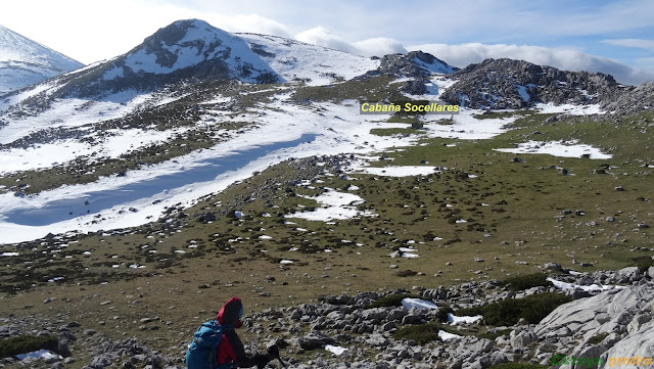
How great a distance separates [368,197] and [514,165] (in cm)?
3063

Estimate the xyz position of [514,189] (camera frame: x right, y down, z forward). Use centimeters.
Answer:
(2726, 74, 5481)

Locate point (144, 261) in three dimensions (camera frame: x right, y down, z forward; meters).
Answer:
(-18.24, 7.66, 37.69)

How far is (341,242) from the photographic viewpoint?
134 ft

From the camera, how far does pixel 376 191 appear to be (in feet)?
200

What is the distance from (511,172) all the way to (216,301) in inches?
2251

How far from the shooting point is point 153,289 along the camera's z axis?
1075 inches

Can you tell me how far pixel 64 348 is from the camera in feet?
54.9

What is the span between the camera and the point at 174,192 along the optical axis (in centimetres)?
6969

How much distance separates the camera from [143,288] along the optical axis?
2770cm

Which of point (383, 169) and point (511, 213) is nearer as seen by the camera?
point (511, 213)

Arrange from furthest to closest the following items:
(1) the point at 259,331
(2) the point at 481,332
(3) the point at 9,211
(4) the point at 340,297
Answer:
(3) the point at 9,211 > (4) the point at 340,297 > (1) the point at 259,331 > (2) the point at 481,332

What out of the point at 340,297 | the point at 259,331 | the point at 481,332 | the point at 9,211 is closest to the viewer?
the point at 481,332

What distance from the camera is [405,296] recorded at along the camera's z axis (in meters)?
18.7

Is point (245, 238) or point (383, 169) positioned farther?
point (383, 169)

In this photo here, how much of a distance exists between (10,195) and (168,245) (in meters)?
41.1

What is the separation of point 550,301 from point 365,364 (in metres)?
8.05

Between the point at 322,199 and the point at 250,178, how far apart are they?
20378 millimetres

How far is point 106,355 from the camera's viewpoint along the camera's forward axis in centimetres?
1573

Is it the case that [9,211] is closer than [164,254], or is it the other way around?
[164,254]

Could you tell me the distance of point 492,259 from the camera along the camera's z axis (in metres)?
29.0

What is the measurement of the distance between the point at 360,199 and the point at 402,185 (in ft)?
30.5

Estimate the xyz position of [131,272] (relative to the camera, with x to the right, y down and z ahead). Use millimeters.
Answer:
(-17423, 7824, 33562)
